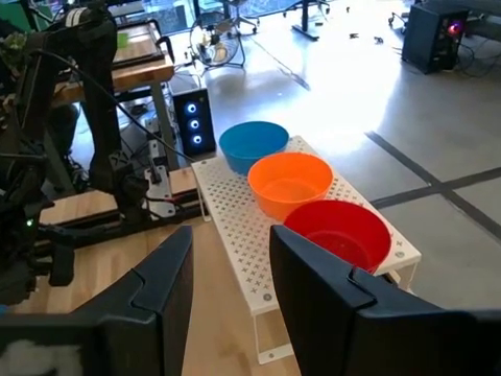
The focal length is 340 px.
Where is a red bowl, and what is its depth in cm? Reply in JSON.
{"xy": [339, 225], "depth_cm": 43.3}
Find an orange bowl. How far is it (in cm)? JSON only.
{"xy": [290, 177], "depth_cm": 52.2}
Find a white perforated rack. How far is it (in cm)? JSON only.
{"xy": [242, 222], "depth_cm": 48.8}
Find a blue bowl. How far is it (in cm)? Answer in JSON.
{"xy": [256, 139], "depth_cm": 61.4}
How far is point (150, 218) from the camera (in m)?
0.702
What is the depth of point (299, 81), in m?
3.290
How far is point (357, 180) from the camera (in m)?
2.014
